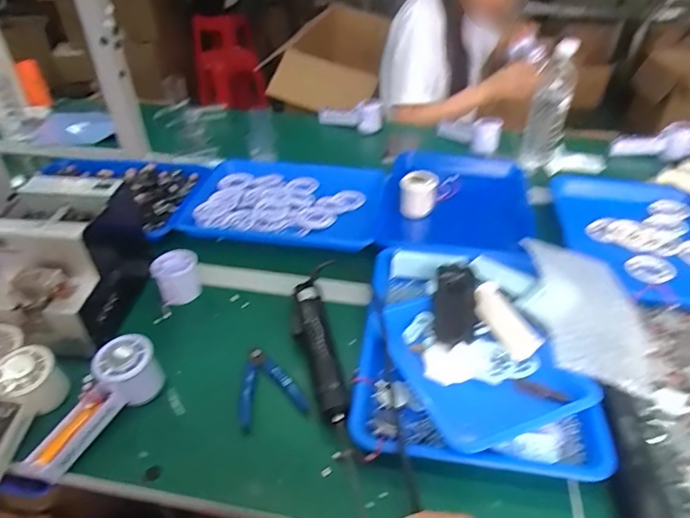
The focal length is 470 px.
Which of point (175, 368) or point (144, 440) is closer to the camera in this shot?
point (144, 440)

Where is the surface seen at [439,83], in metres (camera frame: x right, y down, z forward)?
(0.249, -0.462, 1.276)

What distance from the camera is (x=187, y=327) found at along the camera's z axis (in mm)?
614

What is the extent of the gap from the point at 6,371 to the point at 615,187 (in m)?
0.993

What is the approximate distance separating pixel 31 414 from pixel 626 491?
598 mm

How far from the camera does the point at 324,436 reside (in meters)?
0.480

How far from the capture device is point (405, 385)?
0.523m

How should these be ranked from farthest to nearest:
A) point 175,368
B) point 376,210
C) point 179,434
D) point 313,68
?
point 313,68 → point 376,210 → point 175,368 → point 179,434

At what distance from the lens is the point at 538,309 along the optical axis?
1.842 feet

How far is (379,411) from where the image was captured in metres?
0.495

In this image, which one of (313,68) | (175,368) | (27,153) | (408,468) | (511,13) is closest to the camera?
(408,468)

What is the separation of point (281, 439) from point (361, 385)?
0.102 m

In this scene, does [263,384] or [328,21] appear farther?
[328,21]

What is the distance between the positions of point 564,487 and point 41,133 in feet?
4.263

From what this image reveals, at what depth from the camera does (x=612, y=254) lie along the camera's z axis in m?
0.744

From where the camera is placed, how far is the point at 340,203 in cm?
84.9

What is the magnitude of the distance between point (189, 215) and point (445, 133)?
2.022 ft

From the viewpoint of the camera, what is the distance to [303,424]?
1.624ft

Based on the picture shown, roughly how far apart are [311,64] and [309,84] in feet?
0.219

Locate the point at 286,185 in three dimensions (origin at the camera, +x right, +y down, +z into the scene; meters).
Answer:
(-0.111, -0.139, 0.905)

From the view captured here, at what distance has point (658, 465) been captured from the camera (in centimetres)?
44.0

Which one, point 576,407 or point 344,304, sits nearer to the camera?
point 576,407

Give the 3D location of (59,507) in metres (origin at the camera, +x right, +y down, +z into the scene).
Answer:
(-0.549, 0.478, 0.875)
